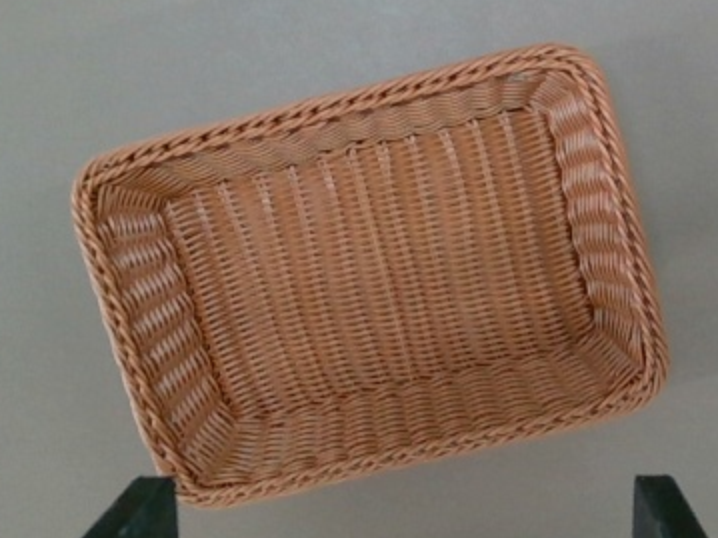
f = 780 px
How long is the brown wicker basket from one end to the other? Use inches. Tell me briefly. At full length, the brown wicker basket measures close to 13.5 inches.
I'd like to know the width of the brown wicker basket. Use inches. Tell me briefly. The real-world width of the brown wicker basket is close to 9.6 inches.
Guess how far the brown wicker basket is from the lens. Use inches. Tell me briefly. The z-distance from the camera to the brown wicker basket is 19.6 inches.
